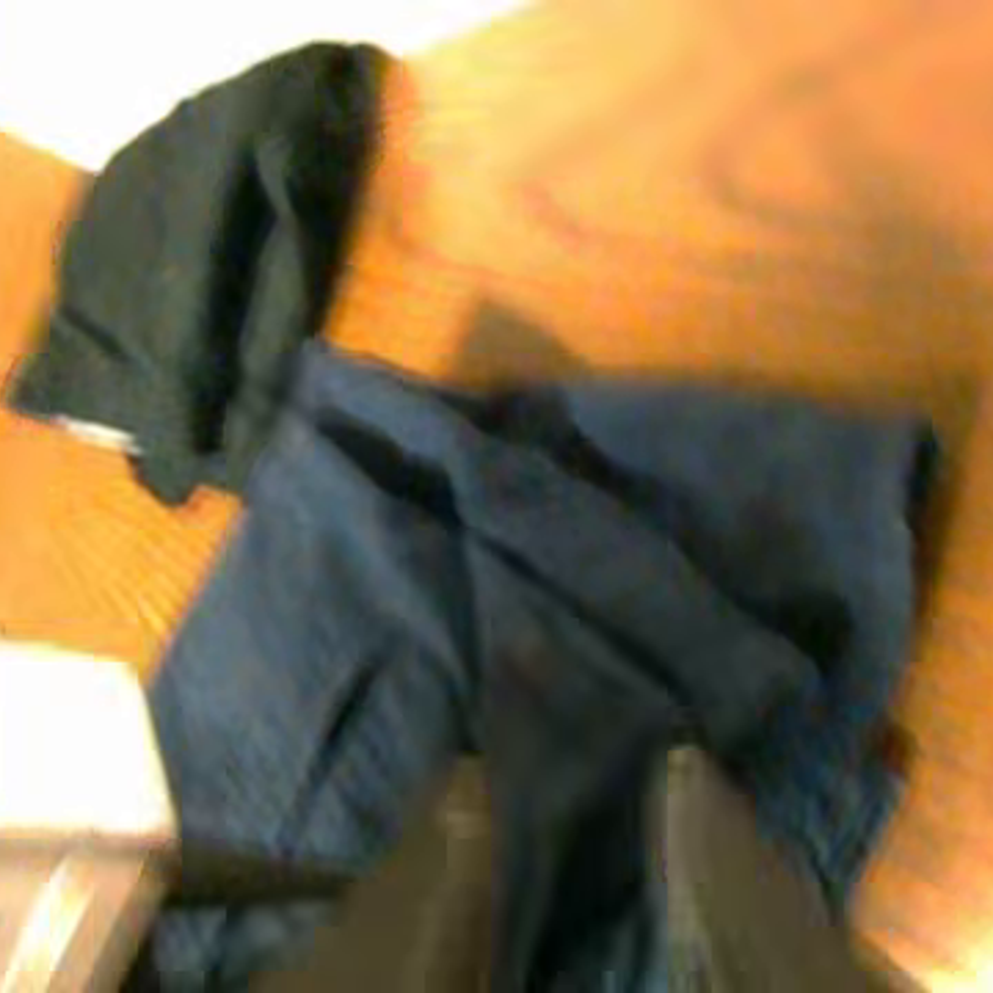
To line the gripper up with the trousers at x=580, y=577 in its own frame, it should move 2 mm right and 46 mm down.
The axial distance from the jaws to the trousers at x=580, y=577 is 131 mm.
